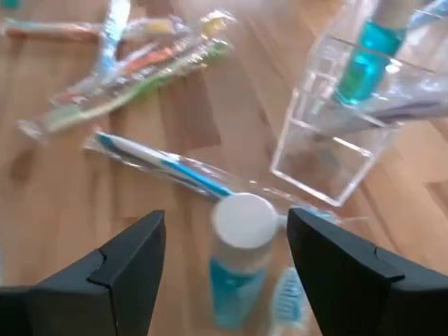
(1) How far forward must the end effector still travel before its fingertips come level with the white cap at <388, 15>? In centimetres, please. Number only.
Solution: 11.6
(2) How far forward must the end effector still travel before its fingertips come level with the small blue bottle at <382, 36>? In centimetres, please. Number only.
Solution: 12.0
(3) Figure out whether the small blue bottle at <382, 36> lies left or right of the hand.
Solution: right
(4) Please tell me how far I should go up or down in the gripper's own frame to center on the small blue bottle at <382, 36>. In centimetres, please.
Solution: up 6.7
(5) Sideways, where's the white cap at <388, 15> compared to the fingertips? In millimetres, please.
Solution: right 107
